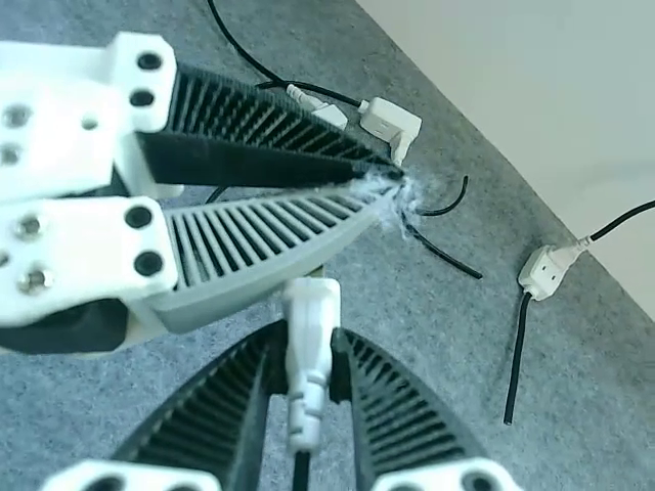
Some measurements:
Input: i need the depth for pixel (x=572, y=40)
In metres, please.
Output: Around 0.425 metres.
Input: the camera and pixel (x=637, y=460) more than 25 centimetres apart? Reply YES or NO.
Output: YES
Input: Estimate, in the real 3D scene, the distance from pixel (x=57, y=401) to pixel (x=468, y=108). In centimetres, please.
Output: I'd say 47.7 centimetres.
